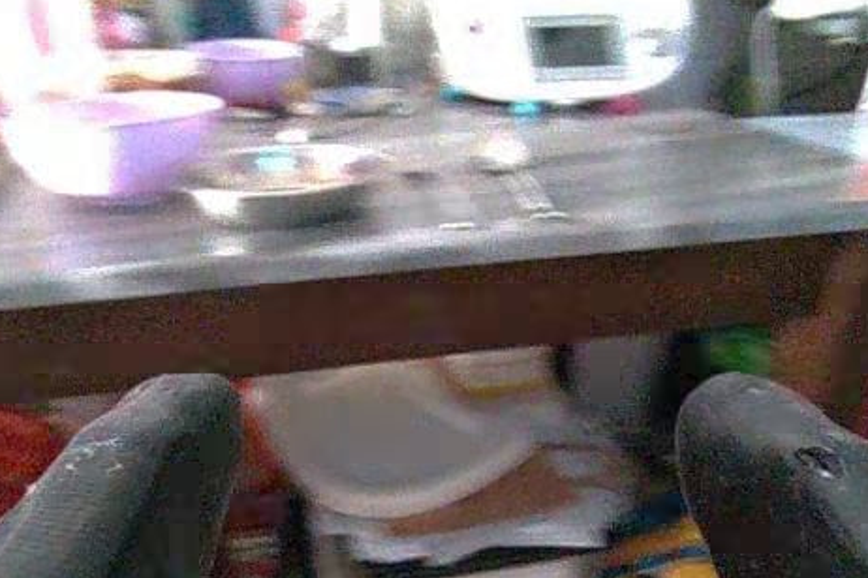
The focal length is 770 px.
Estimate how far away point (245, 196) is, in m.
0.46
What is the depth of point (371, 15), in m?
0.96
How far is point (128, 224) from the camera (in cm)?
48.4
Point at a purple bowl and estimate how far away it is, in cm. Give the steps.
Location: (119, 147)
Edges: (6, 146), (203, 146)
Size in pixels = 203 - 6 = 197 px
Physical size: about 13.1 cm
Distance = focal length * physical size / size in pixels = 770 * 13.1 / 197 = 51.2 cm
